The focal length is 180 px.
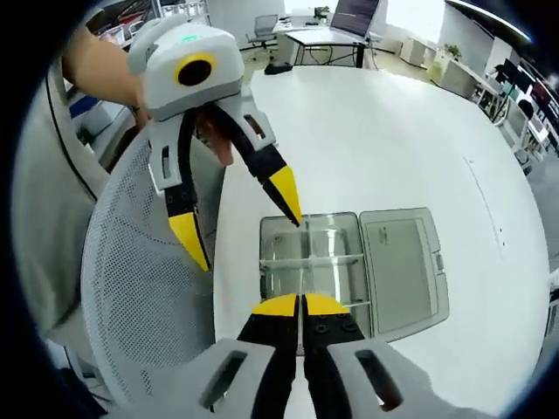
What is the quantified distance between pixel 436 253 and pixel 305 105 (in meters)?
0.41

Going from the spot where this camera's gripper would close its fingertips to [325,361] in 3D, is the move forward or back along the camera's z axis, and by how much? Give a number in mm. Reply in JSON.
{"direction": "back", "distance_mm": 79}

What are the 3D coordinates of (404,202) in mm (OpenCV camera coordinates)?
(184, -16, 265)

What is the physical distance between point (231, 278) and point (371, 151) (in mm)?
324

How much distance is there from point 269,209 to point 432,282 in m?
0.26

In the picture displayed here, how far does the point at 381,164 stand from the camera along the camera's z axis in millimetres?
301

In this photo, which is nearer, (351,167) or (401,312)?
(401,312)

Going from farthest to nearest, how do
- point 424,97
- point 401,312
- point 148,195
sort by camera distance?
point 424,97, point 148,195, point 401,312

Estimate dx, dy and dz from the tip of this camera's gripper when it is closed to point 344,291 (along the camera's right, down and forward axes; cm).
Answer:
(5.5, 4.7, 8.8)

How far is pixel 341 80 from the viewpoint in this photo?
0.46 m

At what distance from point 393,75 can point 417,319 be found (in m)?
0.82

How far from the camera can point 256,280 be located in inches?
9.06

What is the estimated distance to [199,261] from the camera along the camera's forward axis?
12.2 cm

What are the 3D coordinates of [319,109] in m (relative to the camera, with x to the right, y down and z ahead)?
(0.061, -0.241, 0.382)

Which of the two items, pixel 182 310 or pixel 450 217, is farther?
pixel 450 217

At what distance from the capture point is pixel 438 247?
19.2 centimetres

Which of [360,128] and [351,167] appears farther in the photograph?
[360,128]

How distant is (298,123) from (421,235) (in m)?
0.32

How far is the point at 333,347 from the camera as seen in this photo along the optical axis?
54mm

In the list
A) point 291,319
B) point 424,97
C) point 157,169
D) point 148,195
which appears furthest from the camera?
point 424,97

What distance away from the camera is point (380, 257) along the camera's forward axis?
0.21 metres

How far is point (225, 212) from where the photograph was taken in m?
0.28

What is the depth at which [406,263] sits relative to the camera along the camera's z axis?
0.21 metres

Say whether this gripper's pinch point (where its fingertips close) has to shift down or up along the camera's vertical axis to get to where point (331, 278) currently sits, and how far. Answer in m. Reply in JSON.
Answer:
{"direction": "down", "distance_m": 0.031}

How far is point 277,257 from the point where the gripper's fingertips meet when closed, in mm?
118

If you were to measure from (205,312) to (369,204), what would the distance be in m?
0.31

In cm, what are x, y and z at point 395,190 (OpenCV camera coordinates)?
(17.2, -3.7, 27.7)
